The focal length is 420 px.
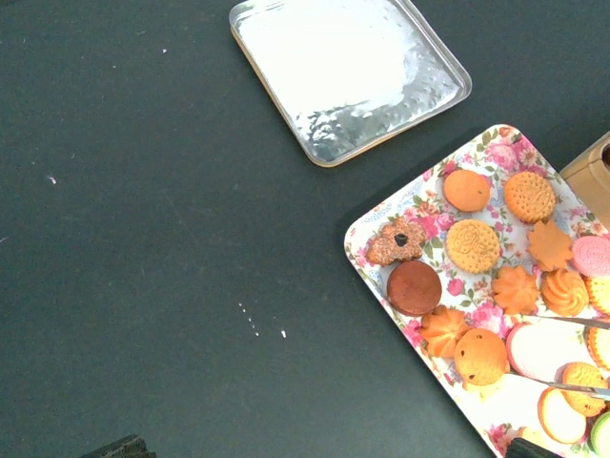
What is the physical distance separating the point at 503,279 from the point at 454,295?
0.04 meters

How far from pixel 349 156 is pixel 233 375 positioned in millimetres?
205

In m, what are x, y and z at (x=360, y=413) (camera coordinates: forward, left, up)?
(0.313, -0.043, -0.141)

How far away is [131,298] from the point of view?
0.33 meters

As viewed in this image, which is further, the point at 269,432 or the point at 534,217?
the point at 534,217

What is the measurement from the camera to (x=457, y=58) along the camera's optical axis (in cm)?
42.0

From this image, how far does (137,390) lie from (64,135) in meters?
0.22

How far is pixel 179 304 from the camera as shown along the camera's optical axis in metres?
0.33

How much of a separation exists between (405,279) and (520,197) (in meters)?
0.14

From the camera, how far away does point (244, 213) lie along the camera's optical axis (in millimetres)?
353

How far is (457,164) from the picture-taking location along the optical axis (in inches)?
14.88

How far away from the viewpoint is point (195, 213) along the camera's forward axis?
35.0 cm

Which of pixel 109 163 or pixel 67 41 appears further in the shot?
pixel 67 41

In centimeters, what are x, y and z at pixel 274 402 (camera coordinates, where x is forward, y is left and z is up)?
(31.2, 2.2, -13.0)

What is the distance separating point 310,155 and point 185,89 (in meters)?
0.13

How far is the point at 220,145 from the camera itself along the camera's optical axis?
0.37m

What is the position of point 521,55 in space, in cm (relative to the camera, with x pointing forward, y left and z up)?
(42.8, -23.1, 18.4)

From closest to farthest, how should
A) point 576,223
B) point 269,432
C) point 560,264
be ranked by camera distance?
point 269,432 → point 560,264 → point 576,223

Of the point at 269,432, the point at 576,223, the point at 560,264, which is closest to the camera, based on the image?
the point at 269,432

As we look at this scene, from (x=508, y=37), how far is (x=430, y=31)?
0.306 feet

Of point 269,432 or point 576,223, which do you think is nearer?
point 269,432

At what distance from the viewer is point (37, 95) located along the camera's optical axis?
1.217 ft

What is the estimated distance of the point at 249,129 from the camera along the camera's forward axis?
0.38m
